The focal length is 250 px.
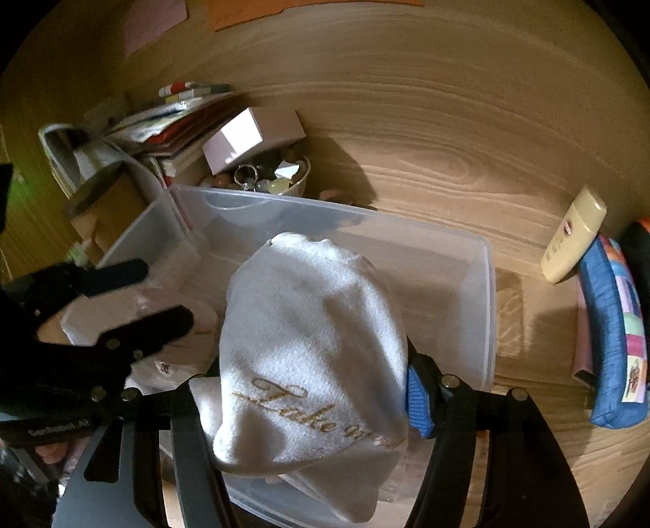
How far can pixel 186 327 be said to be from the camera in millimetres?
117

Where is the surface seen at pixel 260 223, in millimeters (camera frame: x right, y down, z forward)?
(-47, -38, 192)

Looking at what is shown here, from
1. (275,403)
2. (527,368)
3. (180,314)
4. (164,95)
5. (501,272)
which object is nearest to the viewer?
(275,403)

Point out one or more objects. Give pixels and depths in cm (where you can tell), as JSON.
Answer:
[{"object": "white pouch", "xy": [313, 337], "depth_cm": 7.2}, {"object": "cream tube", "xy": [573, 240]}]

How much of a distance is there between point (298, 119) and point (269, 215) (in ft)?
0.386

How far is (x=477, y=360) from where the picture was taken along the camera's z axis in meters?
0.089

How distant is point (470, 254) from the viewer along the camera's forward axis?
0.131m

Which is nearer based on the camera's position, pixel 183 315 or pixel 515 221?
pixel 183 315

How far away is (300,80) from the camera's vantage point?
185 millimetres

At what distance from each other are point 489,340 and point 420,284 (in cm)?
9.0

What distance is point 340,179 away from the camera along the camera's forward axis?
0.841ft

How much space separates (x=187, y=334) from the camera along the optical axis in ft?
0.386

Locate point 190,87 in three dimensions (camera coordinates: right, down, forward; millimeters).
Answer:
(-144, -204, 195)

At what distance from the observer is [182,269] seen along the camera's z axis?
8.72 inches

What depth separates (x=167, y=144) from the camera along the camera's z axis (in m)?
0.168

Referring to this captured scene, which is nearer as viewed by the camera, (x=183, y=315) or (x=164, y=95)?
(x=183, y=315)

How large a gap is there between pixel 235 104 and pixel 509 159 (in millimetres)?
279

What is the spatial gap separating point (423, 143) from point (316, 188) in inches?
5.14
